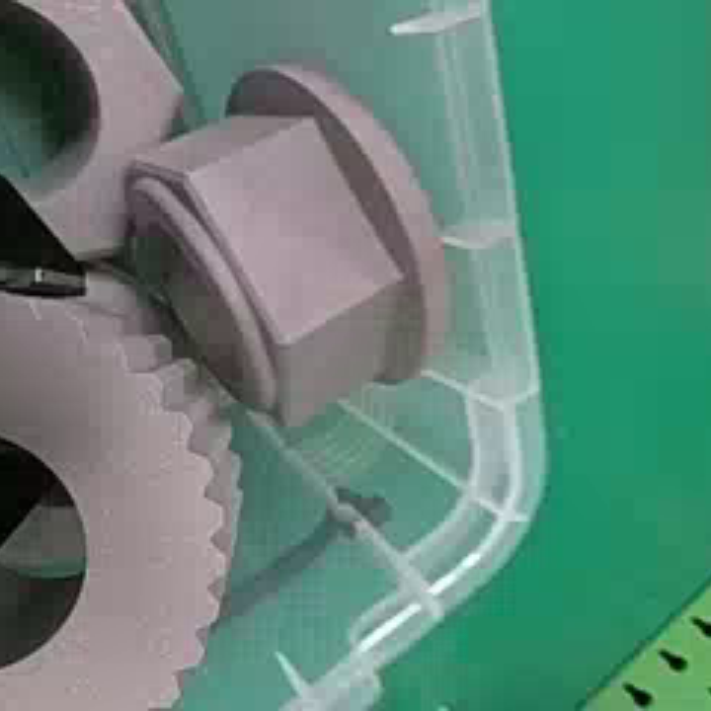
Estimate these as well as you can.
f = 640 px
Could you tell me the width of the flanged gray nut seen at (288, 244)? My estimate is 6.8 centimetres.
